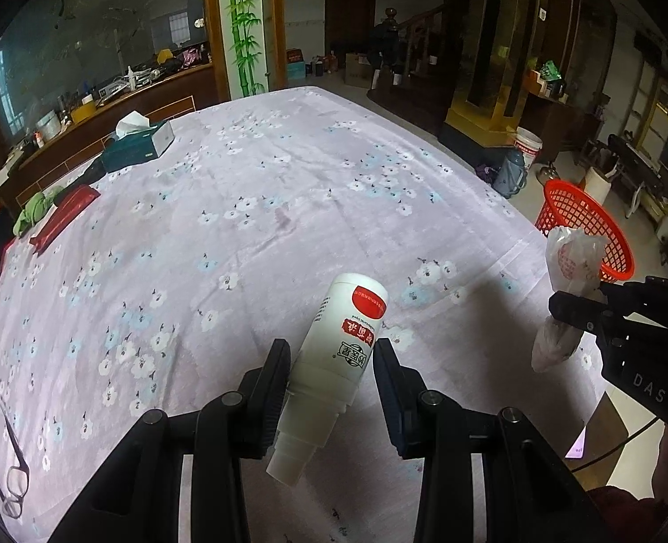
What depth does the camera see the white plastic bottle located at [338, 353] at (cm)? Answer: About 10.5 centimeters
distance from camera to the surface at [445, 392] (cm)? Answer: About 17.6 centimeters
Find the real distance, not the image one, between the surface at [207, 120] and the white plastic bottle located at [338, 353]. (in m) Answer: About 0.629 meters
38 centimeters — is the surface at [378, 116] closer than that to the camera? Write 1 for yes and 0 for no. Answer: 0
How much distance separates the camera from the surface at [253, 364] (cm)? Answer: About 19.1 centimeters
